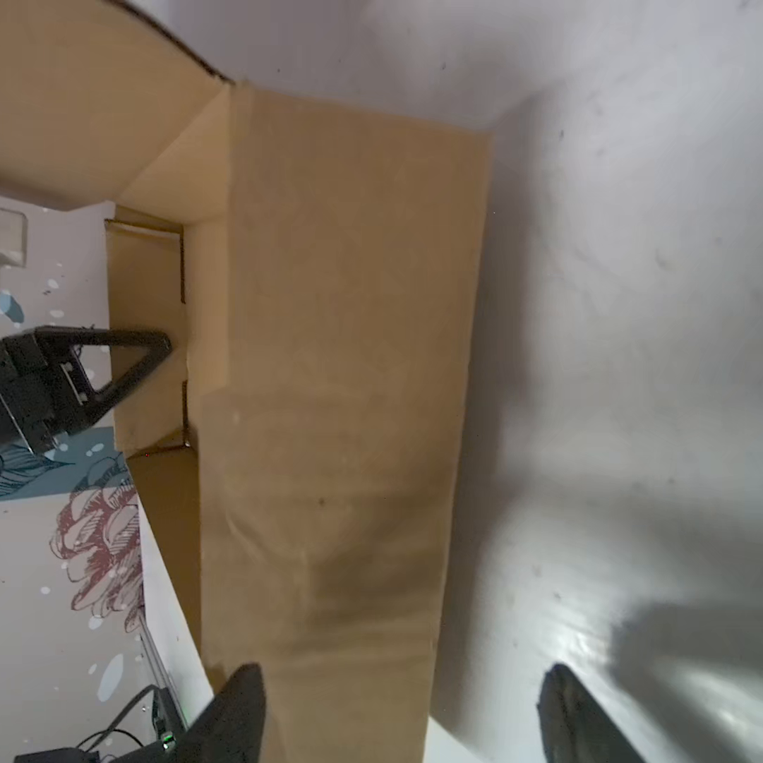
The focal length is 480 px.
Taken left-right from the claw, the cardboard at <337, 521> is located 15 mm left.
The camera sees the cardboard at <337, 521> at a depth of 103 mm.
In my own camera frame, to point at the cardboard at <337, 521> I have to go up.
